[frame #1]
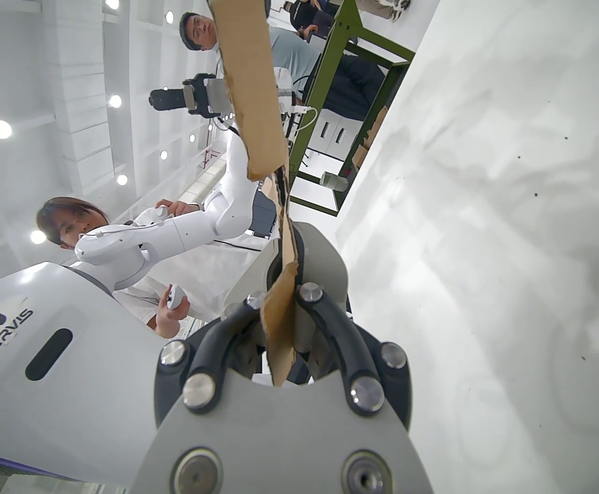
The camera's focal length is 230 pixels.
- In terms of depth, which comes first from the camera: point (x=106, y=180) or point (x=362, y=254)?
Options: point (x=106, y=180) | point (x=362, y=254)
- point (x=362, y=254)
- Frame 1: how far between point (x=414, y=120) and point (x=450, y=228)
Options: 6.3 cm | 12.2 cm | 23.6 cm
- 23.6 cm
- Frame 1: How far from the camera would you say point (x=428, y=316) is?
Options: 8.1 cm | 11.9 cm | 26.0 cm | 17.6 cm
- 26.0 cm
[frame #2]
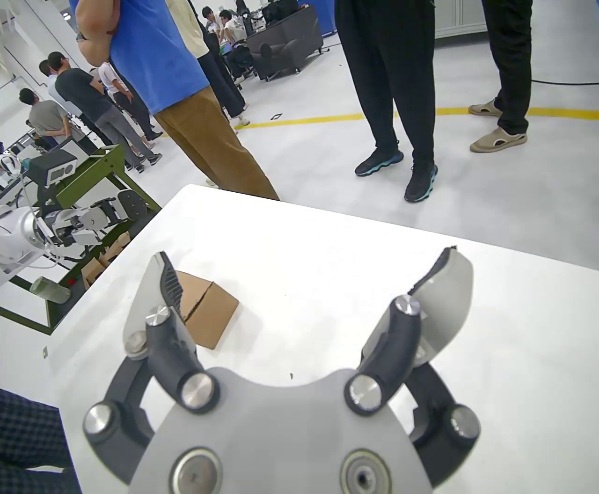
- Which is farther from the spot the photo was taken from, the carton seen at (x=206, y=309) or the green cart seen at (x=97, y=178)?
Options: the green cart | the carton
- the green cart
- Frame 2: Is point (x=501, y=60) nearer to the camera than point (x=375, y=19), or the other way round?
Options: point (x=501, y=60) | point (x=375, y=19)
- point (x=375, y=19)
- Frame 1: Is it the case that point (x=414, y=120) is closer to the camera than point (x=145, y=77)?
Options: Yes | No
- Yes
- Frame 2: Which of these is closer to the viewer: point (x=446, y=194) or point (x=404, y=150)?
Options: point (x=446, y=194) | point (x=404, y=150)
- point (x=446, y=194)
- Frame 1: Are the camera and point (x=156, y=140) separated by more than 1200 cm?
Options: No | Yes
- No
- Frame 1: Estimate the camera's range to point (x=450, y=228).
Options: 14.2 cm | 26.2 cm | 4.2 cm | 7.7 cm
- 26.2 cm
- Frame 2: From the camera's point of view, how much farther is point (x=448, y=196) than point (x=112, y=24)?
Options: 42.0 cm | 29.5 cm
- 42.0 cm
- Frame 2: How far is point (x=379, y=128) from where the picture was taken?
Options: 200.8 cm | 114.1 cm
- 114.1 cm
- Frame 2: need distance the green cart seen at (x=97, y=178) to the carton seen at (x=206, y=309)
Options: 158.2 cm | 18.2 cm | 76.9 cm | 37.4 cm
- 76.9 cm
